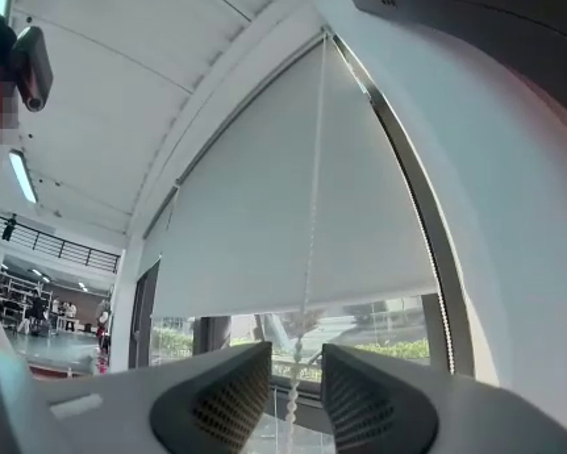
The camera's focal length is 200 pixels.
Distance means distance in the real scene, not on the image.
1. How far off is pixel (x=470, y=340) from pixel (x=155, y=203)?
248.4 cm
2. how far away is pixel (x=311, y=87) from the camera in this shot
Approximately 68.5 cm.
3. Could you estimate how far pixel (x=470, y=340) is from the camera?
About 19.4 cm from the camera.
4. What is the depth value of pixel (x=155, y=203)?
Looks like 198.4 cm.
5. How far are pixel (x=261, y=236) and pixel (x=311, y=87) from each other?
roughly 59.5 cm
